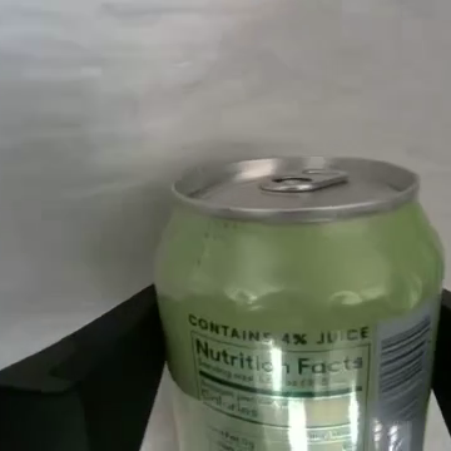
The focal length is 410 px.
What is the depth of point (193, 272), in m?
0.074
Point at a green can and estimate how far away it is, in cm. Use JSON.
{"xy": [298, 312], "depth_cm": 6.7}
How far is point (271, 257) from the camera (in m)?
0.069
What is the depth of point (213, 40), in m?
0.112
